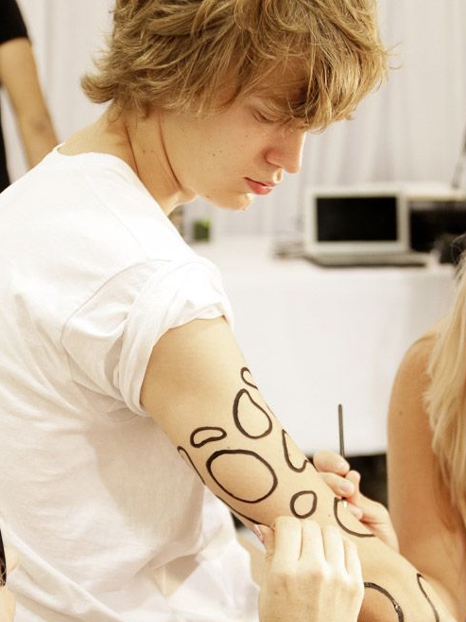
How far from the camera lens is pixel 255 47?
866 millimetres

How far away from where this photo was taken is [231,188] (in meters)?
0.99

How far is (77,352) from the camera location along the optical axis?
32.7 inches

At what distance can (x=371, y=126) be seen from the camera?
4.15 m

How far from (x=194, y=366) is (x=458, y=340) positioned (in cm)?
58

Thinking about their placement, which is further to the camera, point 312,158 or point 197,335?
point 312,158

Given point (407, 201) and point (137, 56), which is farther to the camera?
point (407, 201)

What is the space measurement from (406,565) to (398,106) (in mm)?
3460

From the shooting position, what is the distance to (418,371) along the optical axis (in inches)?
53.5

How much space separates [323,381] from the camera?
285cm

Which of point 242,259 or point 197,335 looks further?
point 242,259

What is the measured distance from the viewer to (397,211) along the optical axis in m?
2.96

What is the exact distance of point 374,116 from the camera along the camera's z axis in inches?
163

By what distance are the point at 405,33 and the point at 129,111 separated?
135 inches

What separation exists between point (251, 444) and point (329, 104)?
1.11ft

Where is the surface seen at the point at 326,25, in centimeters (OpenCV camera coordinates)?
(9, -27, 87)

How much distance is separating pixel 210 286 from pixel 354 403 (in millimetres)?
2098

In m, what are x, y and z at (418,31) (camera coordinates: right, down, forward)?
(0.82, -1.24, 4.14)

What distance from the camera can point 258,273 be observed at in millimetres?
2829

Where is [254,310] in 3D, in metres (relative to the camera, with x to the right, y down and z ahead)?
(0.07, 0.00, 2.79)

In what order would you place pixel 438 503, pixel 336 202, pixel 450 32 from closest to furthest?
pixel 438 503 < pixel 336 202 < pixel 450 32

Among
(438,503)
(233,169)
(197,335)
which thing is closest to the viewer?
(197,335)

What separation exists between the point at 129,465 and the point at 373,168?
3468 millimetres
